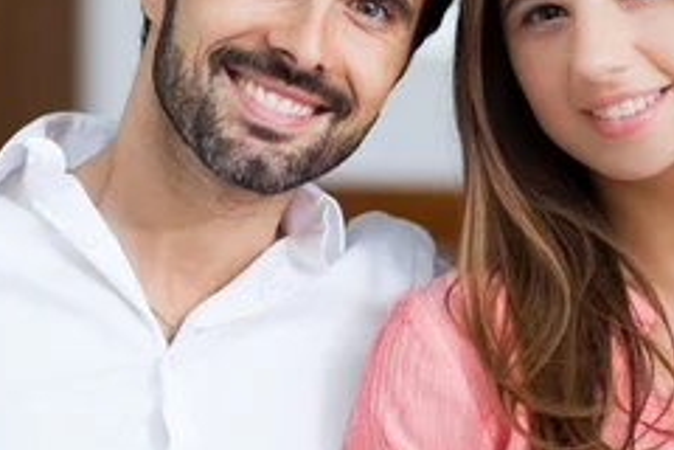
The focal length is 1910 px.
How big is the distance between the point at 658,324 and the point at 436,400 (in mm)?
217

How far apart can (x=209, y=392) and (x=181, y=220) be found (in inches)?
6.5

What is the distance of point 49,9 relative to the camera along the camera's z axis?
4.21 metres

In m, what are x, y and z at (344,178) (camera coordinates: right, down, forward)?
(0.01, -0.10, 4.09)

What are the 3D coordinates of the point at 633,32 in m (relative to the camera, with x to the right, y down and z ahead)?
(0.24, -0.15, 1.54)

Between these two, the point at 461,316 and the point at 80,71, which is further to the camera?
the point at 80,71

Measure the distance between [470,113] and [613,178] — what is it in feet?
0.45

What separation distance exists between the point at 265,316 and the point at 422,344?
0.49ft

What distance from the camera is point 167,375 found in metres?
1.54

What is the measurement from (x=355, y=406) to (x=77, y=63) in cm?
277

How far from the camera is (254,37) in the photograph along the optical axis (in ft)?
5.22

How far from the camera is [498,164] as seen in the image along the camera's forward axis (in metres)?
1.66

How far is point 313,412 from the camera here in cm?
158

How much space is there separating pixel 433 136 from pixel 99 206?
2593 millimetres

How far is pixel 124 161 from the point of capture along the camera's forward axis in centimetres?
166

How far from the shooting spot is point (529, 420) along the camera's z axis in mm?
1516

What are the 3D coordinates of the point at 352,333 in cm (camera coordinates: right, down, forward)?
(1, 9, 164)

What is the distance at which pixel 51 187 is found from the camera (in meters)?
1.61

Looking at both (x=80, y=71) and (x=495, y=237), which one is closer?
(x=495, y=237)

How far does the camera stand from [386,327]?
1.58m
